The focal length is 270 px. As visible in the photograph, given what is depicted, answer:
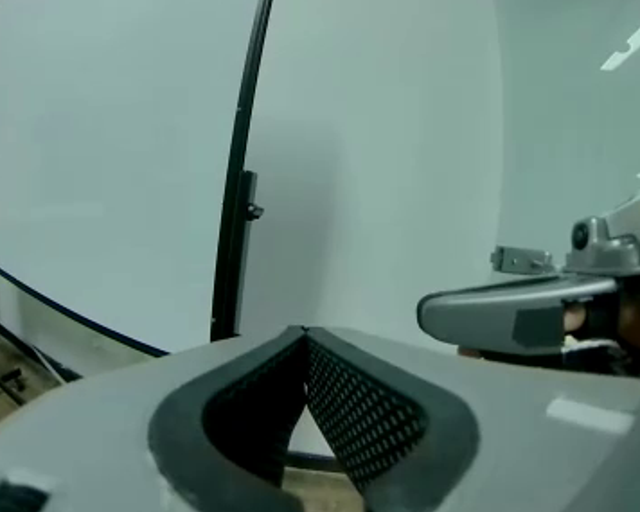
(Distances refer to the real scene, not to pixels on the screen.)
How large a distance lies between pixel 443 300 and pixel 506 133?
88.8 cm

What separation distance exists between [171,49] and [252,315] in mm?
822

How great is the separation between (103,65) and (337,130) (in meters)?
0.66

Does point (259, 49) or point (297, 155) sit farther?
point (297, 155)

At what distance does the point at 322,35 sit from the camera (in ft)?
2.42

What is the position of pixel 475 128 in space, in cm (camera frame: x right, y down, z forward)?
(51.8, -39.6, 75.7)

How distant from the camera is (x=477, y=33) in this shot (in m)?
0.68

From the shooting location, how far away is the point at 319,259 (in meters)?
0.89

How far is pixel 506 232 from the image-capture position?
75.7 cm

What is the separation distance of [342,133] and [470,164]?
429 millimetres

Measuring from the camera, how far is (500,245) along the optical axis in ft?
2.52

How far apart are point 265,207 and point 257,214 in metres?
0.52

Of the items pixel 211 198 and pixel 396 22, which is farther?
pixel 396 22

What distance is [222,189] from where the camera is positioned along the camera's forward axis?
360 millimetres

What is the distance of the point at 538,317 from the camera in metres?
0.12

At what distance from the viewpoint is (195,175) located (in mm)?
360

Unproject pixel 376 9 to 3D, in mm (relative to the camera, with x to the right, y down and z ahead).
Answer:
(217, -851, 702)

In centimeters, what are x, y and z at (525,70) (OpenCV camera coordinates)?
(71.0, -57.9, 65.2)

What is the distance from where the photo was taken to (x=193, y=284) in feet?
1.28

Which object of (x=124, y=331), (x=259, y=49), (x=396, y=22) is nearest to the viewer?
(x=259, y=49)

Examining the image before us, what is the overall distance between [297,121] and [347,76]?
231mm

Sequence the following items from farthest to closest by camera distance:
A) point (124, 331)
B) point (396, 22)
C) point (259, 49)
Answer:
point (396, 22) > point (124, 331) > point (259, 49)

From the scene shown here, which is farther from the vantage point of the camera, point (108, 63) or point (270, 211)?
point (270, 211)
